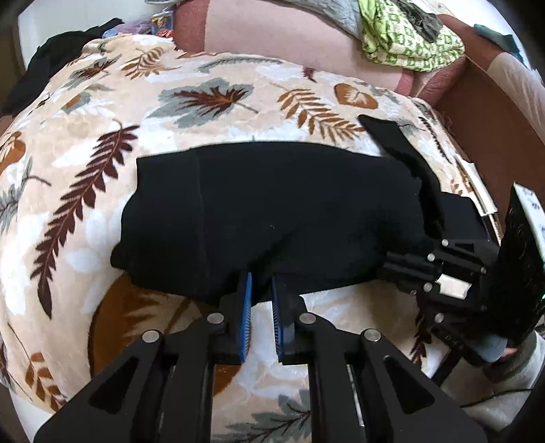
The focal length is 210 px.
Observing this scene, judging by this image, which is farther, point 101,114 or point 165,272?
point 101,114

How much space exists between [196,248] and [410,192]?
9.11 inches

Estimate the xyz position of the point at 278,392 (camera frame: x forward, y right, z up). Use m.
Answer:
(0.121, 0.007, -0.127)

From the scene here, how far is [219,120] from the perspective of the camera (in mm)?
240

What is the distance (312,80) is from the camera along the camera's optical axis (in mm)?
380

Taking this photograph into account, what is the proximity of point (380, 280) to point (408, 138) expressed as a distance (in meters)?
0.350

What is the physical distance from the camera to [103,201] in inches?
5.88

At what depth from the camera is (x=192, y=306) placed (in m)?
0.135

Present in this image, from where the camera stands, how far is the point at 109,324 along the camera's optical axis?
10.7 cm

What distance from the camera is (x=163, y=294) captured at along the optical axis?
5.21 inches

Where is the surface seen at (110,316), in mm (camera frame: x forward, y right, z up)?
(110, -117, -70)

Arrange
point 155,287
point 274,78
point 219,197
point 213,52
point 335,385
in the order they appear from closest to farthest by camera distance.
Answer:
point 335,385 → point 155,287 → point 219,197 → point 274,78 → point 213,52

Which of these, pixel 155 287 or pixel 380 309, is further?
pixel 380 309

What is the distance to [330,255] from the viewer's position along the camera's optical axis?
0.533ft

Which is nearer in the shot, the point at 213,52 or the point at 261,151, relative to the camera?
the point at 261,151

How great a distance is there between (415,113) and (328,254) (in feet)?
2.052

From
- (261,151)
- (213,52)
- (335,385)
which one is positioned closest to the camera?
(335,385)

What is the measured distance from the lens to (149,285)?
0.409ft

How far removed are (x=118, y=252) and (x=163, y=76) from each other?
33.2 cm

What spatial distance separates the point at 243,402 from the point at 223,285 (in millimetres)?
93

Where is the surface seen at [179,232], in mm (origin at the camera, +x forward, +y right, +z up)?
(136, -64, -8)

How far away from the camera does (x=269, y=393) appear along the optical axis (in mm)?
119

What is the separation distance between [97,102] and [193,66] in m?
0.202
